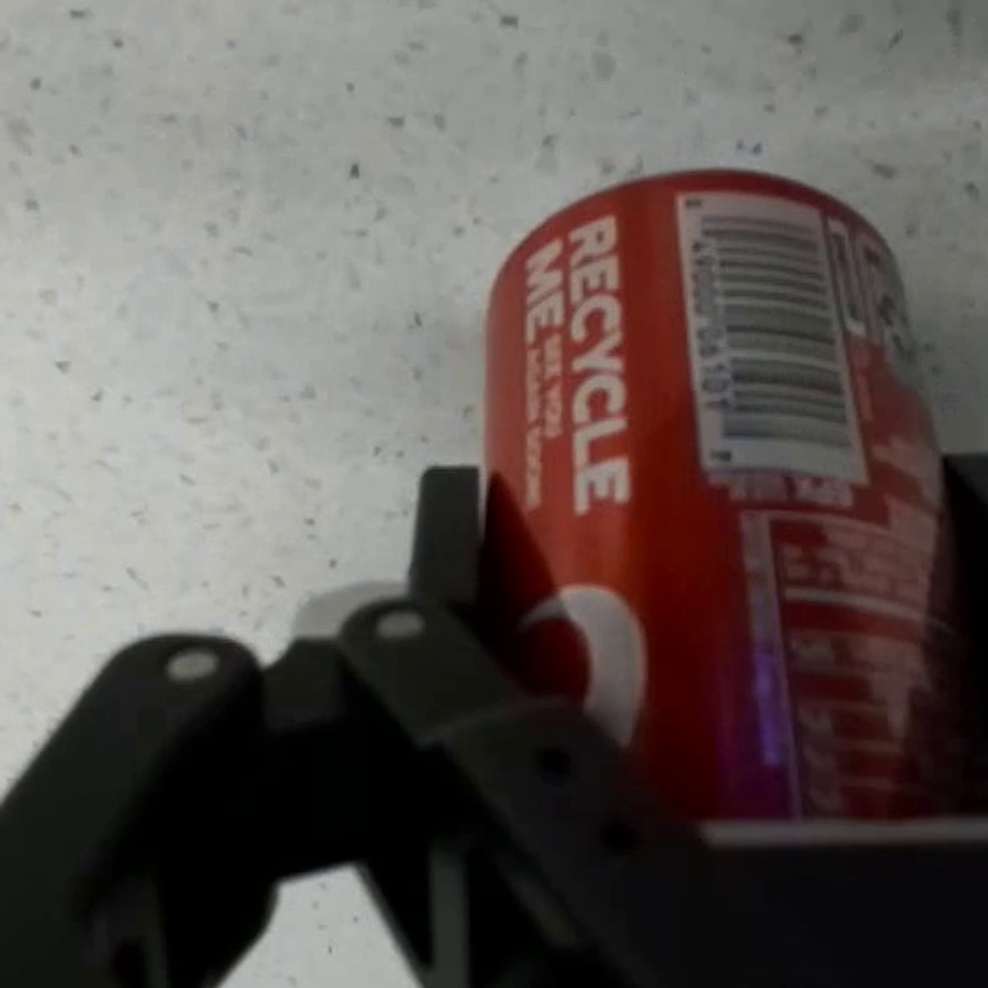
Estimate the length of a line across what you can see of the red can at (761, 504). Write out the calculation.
True size ≈ 5.2 cm
Opposite edges: (492, 556), (941, 471)
Size in pixels = √((941 − 492)² + (556 − 471)²) = 457 px
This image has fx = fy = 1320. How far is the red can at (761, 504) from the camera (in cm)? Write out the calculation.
Depth = focal length × true size ÷ size in pixels = 1320 × 5.2 ÷ 457 = 15.0 cm
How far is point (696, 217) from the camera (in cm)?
15.8
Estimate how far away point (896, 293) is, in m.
0.166
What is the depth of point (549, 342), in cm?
15.9
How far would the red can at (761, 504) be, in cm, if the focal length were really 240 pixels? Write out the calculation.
Depth = focal length × true size ÷ size in pixels = 240 × 5.2 ÷ 457 = 2.7 cm
